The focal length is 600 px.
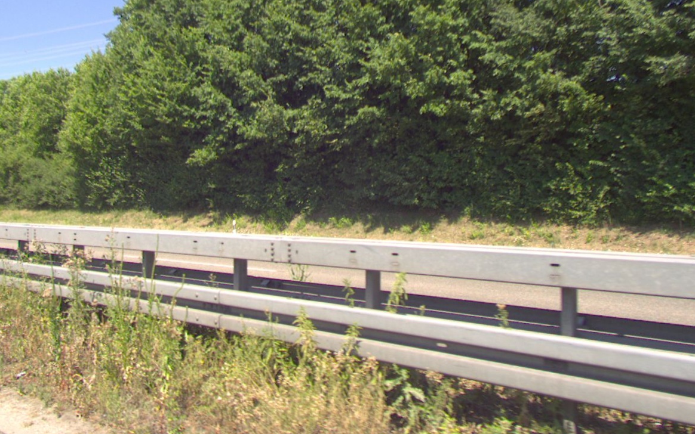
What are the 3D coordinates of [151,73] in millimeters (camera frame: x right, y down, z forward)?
(-11856, -8493, 34677)

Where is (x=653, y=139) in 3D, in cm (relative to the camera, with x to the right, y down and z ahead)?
(1092, -277, 2312)

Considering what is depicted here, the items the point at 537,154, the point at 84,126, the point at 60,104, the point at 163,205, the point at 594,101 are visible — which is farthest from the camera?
the point at 60,104

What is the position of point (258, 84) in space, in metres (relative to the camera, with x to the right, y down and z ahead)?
(-4.71, -6.74, 30.65)

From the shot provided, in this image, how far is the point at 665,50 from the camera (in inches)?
849

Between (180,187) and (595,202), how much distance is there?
25066mm

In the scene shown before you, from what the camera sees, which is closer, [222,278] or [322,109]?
[222,278]

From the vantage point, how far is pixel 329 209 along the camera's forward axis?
3163 centimetres

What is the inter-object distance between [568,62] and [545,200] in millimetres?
5529

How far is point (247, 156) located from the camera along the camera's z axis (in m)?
33.9

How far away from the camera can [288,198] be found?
3284 centimetres

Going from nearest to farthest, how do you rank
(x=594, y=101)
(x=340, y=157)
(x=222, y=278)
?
(x=222, y=278)
(x=594, y=101)
(x=340, y=157)

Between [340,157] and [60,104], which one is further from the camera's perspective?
[60,104]

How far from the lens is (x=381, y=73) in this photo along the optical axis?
81.5 ft

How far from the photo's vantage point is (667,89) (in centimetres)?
2400

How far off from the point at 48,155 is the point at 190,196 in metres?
21.8

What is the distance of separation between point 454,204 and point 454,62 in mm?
6570

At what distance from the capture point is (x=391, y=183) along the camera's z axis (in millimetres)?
28164

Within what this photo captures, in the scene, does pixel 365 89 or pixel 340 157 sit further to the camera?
pixel 340 157

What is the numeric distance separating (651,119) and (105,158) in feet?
112

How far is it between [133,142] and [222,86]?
26.7ft

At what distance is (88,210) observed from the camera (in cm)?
4521

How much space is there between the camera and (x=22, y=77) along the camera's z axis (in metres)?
64.6
